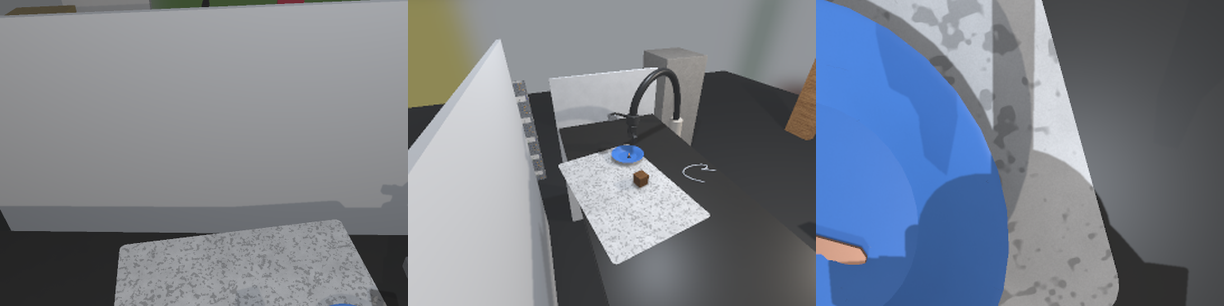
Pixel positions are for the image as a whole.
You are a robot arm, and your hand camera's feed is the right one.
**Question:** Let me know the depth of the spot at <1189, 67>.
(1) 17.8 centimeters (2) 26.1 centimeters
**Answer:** (1) 17.8 centimeters

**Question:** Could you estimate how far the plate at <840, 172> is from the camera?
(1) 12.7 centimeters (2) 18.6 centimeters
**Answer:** (2) 18.6 centimeters

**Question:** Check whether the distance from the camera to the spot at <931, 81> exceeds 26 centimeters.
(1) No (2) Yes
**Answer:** (1) No

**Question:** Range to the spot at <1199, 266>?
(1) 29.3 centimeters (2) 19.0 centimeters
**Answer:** (2) 19.0 centimeters

